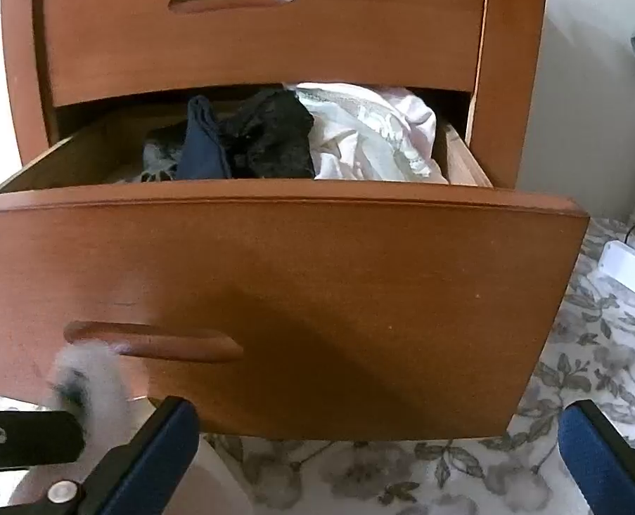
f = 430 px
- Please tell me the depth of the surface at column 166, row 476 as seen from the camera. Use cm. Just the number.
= 9.3
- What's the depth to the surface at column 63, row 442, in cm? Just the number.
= 11.9
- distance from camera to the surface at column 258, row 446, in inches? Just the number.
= 13.9
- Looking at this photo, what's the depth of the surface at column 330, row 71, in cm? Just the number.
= 31.2
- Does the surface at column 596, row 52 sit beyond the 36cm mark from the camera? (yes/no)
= Yes.
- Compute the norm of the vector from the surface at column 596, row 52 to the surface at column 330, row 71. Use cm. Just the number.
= 57.3
